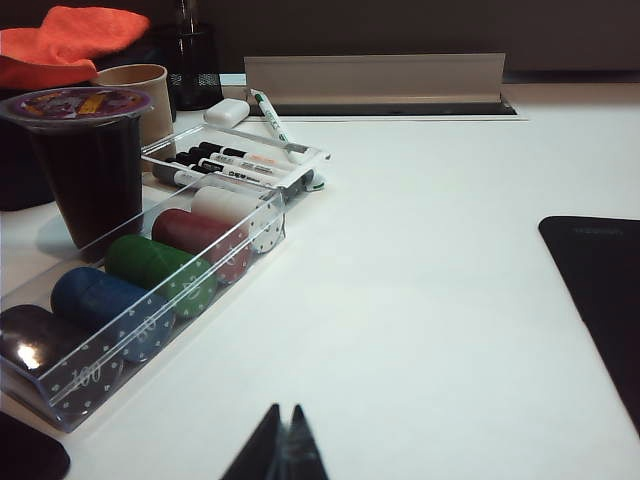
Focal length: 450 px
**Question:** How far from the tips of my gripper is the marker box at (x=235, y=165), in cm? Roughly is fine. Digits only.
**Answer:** 37

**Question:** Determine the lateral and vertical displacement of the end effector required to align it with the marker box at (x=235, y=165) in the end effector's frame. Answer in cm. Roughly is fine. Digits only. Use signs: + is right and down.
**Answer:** [-8, 7]

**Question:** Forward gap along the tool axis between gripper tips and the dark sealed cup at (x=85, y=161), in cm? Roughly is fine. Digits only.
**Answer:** 22

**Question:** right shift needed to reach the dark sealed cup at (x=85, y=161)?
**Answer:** Nope.

